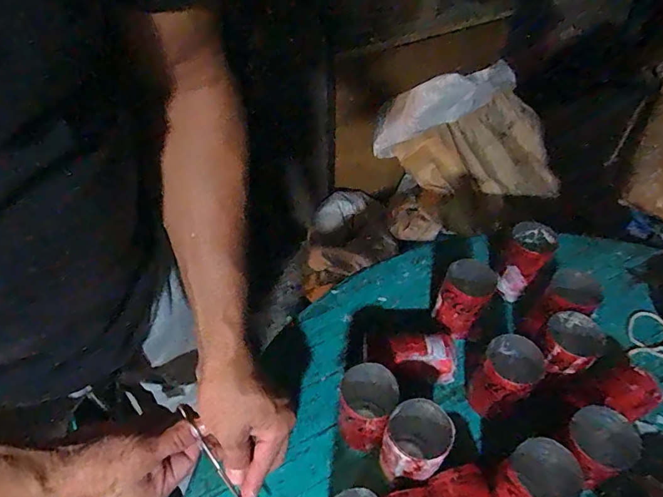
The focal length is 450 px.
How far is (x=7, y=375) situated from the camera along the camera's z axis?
340 millimetres

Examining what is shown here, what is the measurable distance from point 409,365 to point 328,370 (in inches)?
3.63

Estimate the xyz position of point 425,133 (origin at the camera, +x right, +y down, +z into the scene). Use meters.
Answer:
(0.256, -0.316, 1.239)

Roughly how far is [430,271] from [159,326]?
356 millimetres

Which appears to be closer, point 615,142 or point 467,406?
point 467,406

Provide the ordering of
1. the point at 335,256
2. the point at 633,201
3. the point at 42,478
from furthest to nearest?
the point at 335,256 > the point at 633,201 > the point at 42,478

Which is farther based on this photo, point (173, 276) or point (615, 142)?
point (615, 142)

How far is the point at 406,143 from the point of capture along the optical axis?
4.209ft

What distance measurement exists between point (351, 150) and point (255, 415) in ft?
3.62

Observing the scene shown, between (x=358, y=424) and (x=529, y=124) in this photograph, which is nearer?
(x=358, y=424)

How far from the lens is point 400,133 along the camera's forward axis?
1287 mm

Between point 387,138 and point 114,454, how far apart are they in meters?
1.11

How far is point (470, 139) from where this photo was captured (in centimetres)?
117.3

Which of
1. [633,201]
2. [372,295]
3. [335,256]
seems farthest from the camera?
[335,256]

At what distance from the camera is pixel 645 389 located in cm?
45.3

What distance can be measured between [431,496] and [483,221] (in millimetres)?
898

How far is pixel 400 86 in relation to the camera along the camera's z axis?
124.8 centimetres

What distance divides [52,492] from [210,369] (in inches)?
6.13

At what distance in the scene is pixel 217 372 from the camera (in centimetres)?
38.0

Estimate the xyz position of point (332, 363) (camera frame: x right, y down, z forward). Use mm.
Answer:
(1, 135, 529)

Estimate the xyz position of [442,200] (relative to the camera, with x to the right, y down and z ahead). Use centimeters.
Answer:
(30.4, -13.2, 124.5)

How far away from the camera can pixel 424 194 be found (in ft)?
4.21

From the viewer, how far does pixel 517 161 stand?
3.845 feet
